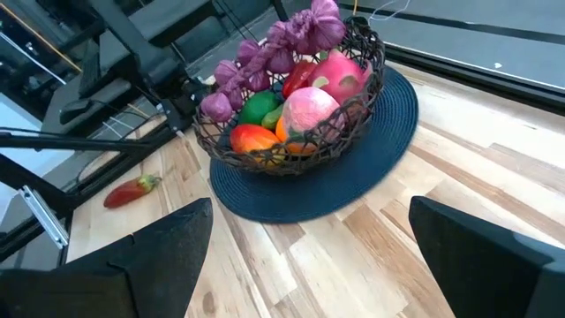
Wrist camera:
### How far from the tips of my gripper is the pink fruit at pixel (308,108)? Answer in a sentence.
The Euclidean distance from the gripper fingertips to the pink fruit at pixel (308,108) is 24 cm.

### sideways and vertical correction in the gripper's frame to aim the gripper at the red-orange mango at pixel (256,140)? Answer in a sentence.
The in-plane displacement from the gripper axis to the red-orange mango at pixel (256,140) amounts to 6 cm to the left and 7 cm down.

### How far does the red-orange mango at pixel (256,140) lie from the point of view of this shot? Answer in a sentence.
The red-orange mango at pixel (256,140) appears at a camera distance of 42 cm.

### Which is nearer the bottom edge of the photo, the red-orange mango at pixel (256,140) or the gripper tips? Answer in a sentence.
The gripper tips are nearer the bottom of the photo than the red-orange mango at pixel (256,140).

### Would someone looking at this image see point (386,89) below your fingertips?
No.

